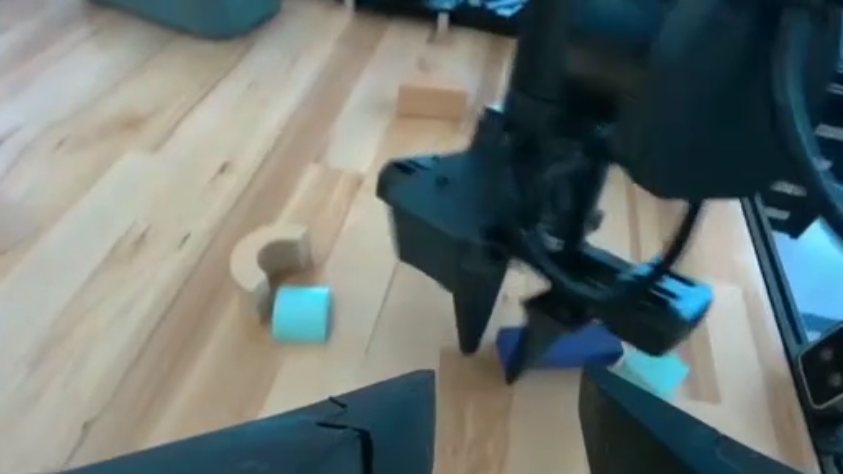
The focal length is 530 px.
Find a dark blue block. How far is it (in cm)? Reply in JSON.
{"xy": [589, 346], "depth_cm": 32.0}
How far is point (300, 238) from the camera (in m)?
0.327
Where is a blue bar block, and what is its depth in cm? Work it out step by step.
Pixel: (297, 319)
Edge pixels: (273, 314), (328, 314)
Span in pixels = 328 − 273 = 55 px
Real span ≈ 3.2 cm
Depth = focal length × real span / span in pixels = 530 × 3.2 / 55 = 30.8 cm
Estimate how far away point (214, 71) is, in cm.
47.9
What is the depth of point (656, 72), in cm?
15.0
